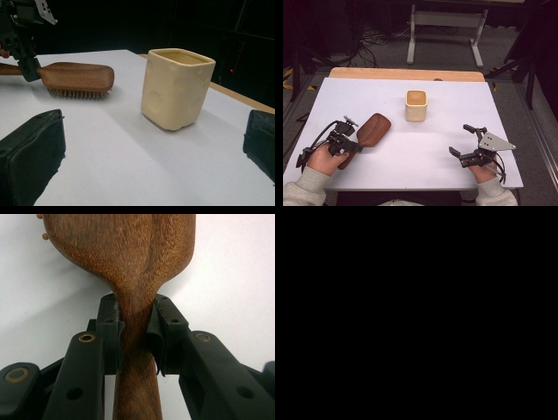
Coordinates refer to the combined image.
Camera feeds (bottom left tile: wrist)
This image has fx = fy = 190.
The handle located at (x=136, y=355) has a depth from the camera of 3.5 inches.
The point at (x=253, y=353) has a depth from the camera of 6.6 inches.
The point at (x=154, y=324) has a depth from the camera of 3.5 inches.
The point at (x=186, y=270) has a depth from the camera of 5.6 inches.
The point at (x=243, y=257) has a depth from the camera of 6.3 inches.
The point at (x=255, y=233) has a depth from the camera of 6.4 inches.
